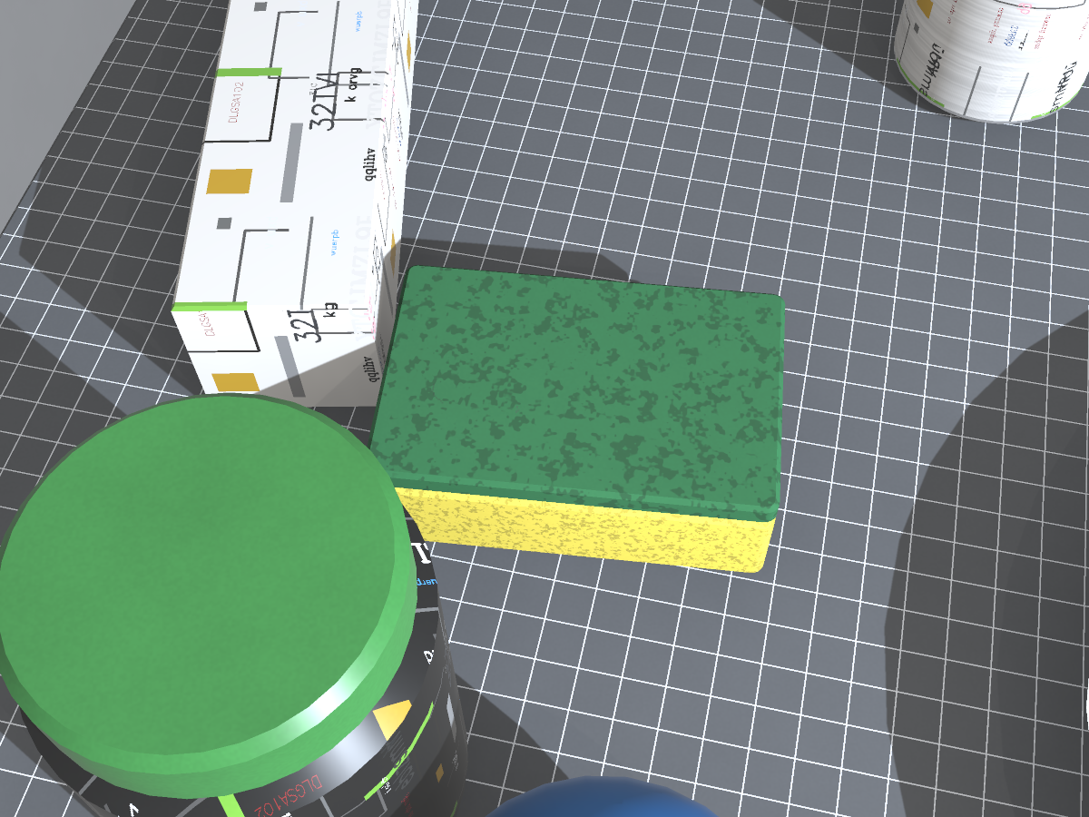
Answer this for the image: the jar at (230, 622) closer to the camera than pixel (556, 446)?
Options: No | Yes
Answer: Yes
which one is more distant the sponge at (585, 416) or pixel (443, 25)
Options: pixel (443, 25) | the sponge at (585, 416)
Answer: pixel (443, 25)
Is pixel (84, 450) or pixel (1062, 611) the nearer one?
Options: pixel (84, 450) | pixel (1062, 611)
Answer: pixel (84, 450)
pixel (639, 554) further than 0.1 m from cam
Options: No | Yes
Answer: Yes
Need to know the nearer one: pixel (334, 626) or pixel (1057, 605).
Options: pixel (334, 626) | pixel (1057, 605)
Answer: pixel (334, 626)
